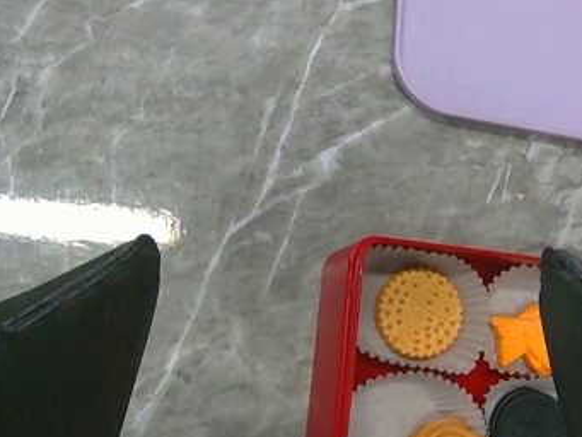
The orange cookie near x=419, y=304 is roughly 4.7 centimetres across.
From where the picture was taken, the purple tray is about 44.3 centimetres away.
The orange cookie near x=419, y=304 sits 35.6 centimetres from the camera.
